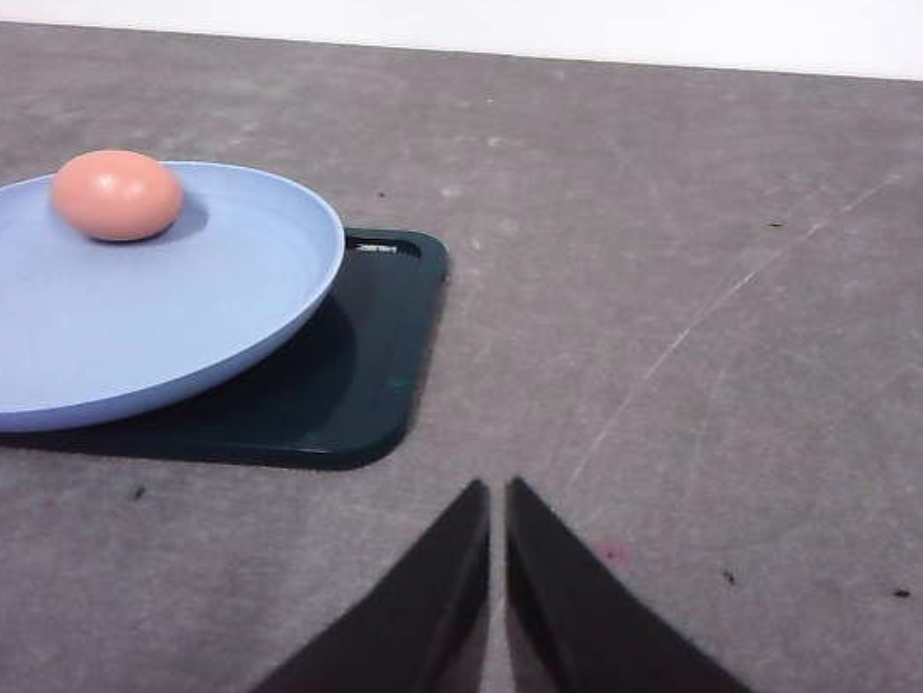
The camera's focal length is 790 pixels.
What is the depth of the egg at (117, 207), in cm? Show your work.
Actual size ≈ 4.4 cm
Endpoints: (117, 150), (117, 241)
Size in pixels = 241 - 150 = 91 px
Depth = focal length × actual size / size in pixels = 790 × 4.4 / 91 = 38.2 cm
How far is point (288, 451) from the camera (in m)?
0.281
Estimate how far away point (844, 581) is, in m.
0.252
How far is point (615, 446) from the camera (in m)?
0.299
